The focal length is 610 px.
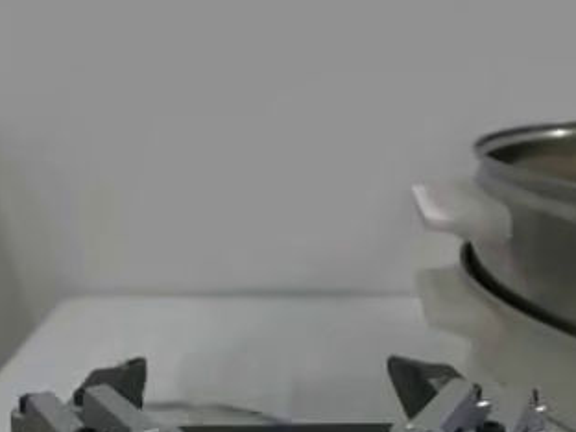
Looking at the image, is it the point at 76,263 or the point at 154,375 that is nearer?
the point at 154,375

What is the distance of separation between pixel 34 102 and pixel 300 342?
0.39 meters

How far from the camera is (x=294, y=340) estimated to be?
612mm

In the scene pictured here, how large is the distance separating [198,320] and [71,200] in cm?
20.6

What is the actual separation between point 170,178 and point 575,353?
480mm

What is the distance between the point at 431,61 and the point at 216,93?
0.751 feet

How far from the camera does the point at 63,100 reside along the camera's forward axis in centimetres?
65.7

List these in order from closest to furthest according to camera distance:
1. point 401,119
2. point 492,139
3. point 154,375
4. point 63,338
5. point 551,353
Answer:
point 551,353
point 492,139
point 154,375
point 63,338
point 401,119

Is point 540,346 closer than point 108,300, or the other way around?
point 540,346

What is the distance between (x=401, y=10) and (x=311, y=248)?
0.899ft

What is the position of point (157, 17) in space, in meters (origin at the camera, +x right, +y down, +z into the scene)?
(-0.139, -0.210, 0.636)

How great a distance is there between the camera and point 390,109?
2.191 ft

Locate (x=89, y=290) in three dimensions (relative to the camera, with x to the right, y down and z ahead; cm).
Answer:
(-24.1, 9.0, 71.6)

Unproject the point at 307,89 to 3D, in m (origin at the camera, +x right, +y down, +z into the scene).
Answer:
(0.019, -0.136, 0.660)

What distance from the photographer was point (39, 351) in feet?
1.92

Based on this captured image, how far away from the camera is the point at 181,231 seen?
70.0cm

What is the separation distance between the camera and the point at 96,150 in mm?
673

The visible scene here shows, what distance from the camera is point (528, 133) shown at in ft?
1.49

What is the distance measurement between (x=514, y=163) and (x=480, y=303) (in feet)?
0.42

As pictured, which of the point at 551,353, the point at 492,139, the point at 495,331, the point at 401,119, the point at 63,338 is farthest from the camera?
the point at 401,119

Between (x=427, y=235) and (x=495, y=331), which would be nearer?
(x=495, y=331)

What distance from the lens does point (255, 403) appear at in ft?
1.66

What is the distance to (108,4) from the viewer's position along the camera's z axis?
0.63 m
